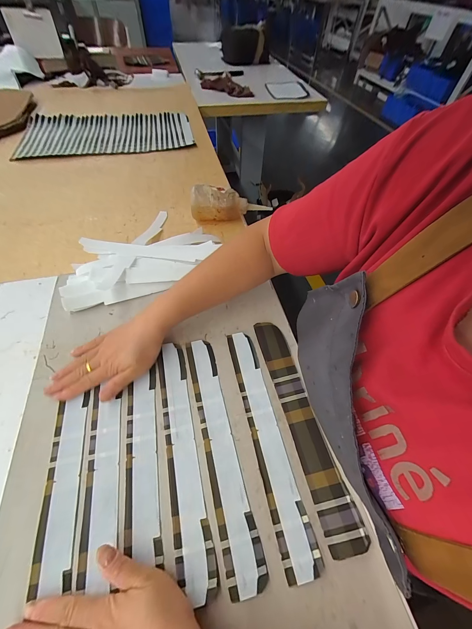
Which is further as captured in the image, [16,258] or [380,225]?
[16,258]

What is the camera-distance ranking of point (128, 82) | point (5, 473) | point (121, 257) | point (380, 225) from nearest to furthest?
1. point (380, 225)
2. point (5, 473)
3. point (121, 257)
4. point (128, 82)

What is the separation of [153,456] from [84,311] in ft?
0.819

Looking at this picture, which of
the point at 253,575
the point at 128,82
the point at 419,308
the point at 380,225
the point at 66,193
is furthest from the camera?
the point at 128,82

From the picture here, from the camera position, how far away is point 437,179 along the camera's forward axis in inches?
6.58

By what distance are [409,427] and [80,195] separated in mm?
721

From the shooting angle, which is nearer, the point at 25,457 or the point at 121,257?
the point at 25,457

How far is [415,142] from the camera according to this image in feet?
0.588

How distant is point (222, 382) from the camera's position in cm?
33.4

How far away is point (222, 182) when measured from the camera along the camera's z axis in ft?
2.158

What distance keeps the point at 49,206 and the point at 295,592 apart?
73.8 cm

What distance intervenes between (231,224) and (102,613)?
0.540 metres

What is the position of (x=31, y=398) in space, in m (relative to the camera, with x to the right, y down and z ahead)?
(-0.259, 0.106, 0.314)

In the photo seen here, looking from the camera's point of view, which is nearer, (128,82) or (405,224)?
(405,224)

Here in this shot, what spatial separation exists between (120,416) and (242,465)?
0.161m

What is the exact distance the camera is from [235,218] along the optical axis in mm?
514

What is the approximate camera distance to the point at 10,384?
0.327 metres

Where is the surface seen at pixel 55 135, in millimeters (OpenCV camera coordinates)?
(-534, -531, 737)

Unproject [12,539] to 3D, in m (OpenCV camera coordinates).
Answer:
(-0.217, 0.219, 0.241)

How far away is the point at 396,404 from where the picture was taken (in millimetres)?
171

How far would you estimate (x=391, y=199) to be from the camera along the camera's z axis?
0.188 metres

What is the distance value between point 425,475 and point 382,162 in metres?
0.221

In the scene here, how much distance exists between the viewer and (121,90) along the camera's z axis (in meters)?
0.995
